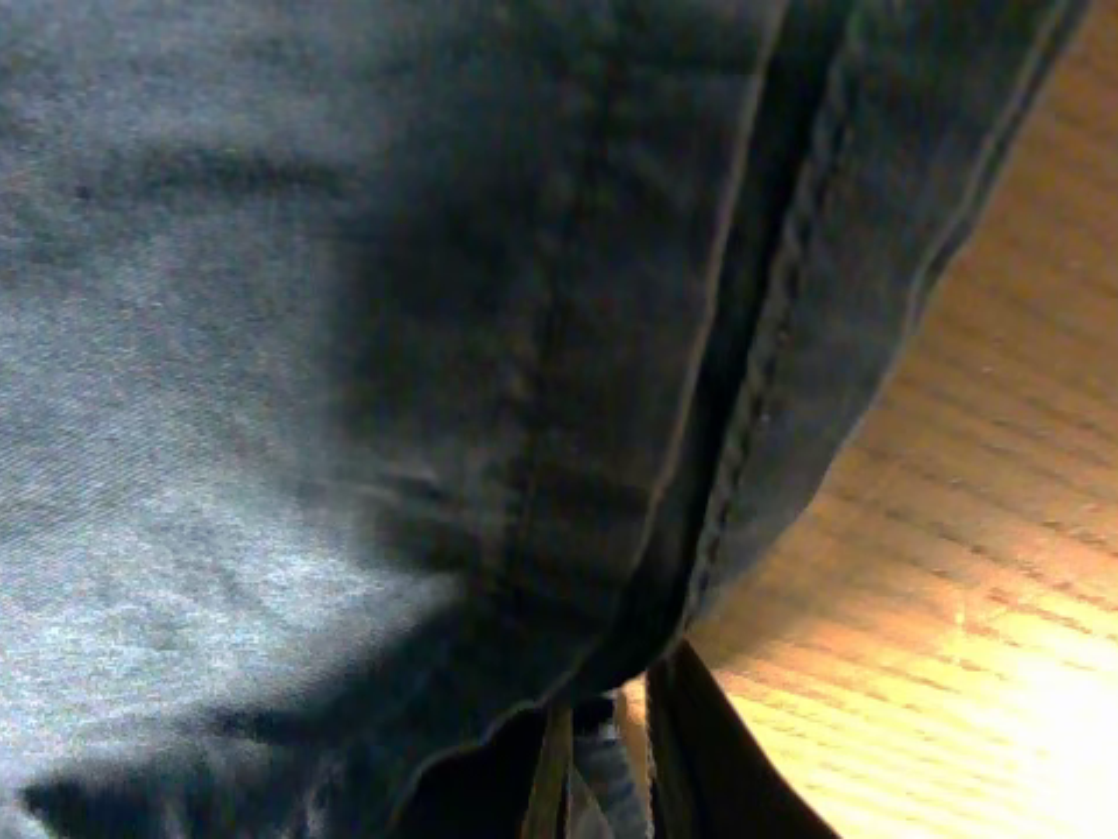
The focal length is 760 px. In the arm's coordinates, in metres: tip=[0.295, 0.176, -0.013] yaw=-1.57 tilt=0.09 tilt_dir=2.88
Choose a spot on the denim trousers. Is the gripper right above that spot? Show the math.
Denim trousers: pixel (392, 299)
Going straight down, the gripper lands at: (599, 694)
Gap right in the picture ≈ -0.019 m
Gap up in the picture ≈ 0.053 m
Picture right, in the arm's axes = (cos(yaw), sin(yaw)) = (cos(-1.57), sin(-1.57)) = (0.001, -1.000)
Picture up, in the arm's axes = (-sin(yaw), cos(yaw)) = (1.000, 0.001)
Move = gap right × picture right + gap up × picture up = -0.019 × (0.001, -1.000) + 0.053 × (1.000, 0.001) = (0.053, 0.019) m
New position = tip + move = (0.295, 0.176) + (0.053, 0.019) = (0.348, 0.195) m
Length of the move = √(0.053² + 0.019²) = 0.056 m
Lined up (within 0.02 m)? 0.056 ≥ 0.02, so no
